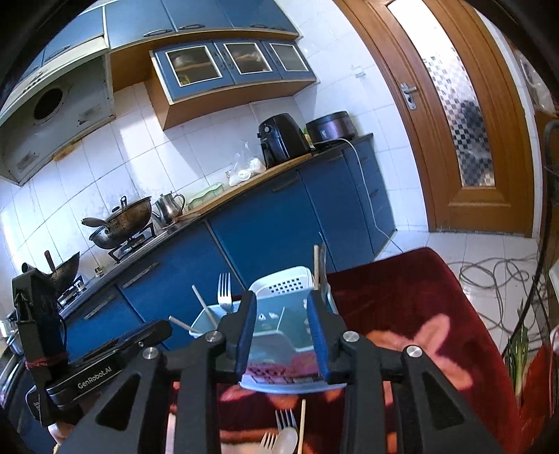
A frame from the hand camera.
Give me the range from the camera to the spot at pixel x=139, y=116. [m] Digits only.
0.886
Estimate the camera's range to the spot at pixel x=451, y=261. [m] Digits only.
0.979
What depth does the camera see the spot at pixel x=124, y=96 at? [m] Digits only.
0.795
